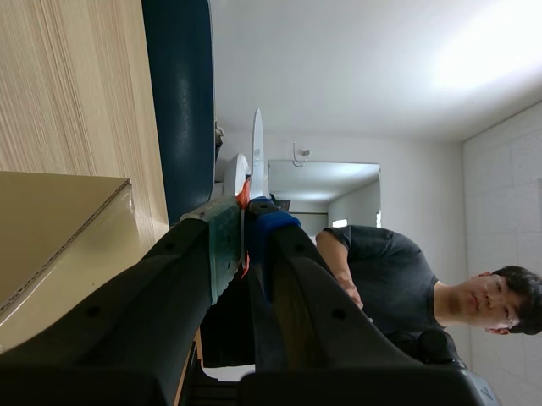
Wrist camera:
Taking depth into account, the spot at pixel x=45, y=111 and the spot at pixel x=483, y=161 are 259 centimeters apart.
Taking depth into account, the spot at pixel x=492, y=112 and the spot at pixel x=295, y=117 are 122 centimeters apart.
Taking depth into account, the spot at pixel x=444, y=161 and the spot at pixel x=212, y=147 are 237 centimeters apart.
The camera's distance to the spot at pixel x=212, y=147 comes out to 61 centimeters.
